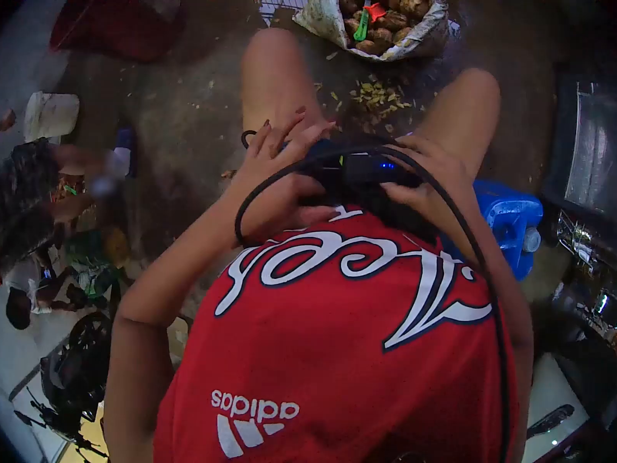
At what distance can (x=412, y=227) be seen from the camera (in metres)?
0.28

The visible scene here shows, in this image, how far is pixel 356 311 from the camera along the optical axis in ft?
0.44

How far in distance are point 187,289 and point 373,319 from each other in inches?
7.56

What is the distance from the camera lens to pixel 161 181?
0.91 m

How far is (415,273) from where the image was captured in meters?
0.16

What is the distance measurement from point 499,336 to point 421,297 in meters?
0.08

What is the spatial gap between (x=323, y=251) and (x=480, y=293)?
128mm

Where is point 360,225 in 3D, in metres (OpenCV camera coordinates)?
(0.049, -0.006, 0.224)

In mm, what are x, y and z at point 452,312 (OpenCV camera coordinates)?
(97, 55, 133)

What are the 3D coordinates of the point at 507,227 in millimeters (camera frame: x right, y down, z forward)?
(559, -11, 495)

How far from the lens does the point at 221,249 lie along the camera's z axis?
9.14 inches

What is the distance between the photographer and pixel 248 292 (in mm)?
143

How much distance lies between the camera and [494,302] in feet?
0.45

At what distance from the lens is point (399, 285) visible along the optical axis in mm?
149

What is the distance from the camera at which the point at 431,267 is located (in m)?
0.16
